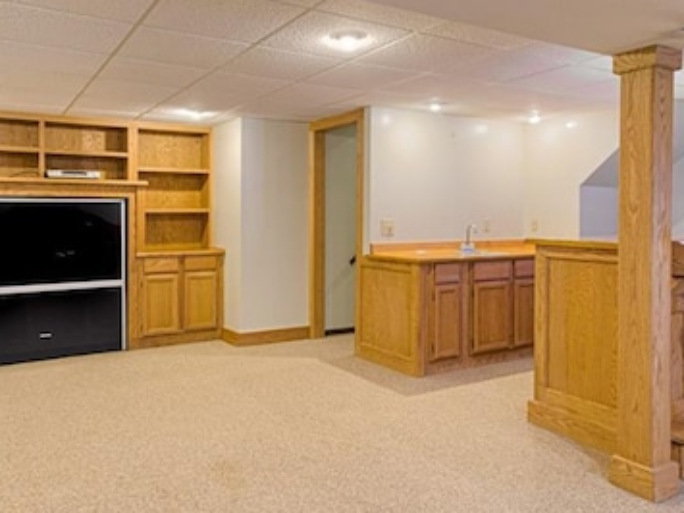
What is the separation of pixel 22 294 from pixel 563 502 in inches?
176

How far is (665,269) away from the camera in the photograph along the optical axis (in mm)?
2851

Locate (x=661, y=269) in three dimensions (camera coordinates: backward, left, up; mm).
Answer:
(-2833, -1438, -52)

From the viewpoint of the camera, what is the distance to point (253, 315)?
233 inches

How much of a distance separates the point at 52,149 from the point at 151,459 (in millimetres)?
3756

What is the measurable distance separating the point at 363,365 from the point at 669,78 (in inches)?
124

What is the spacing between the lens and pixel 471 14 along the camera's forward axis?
2.42 meters

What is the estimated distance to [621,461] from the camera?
2.94 meters

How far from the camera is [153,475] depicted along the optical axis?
3.00 m

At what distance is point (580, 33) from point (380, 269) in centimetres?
288

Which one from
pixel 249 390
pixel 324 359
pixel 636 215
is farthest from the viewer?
pixel 324 359

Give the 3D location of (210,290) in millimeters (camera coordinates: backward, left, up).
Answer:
(-6182, 1300, -326)

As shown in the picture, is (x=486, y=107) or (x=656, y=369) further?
(x=486, y=107)

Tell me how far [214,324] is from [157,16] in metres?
3.88

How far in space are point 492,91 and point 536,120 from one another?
1633mm

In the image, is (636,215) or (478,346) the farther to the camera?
(478,346)

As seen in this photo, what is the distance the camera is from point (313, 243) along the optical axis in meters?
6.08

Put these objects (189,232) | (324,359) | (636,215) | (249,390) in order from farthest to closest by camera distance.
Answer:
(189,232) > (324,359) > (249,390) > (636,215)

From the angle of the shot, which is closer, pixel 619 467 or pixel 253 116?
pixel 619 467

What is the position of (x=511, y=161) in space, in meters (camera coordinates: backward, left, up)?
(-6.34, -1.72, 0.98)

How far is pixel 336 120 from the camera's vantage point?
226 inches

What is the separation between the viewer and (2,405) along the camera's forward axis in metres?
4.07

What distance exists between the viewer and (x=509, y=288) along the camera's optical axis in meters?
5.22
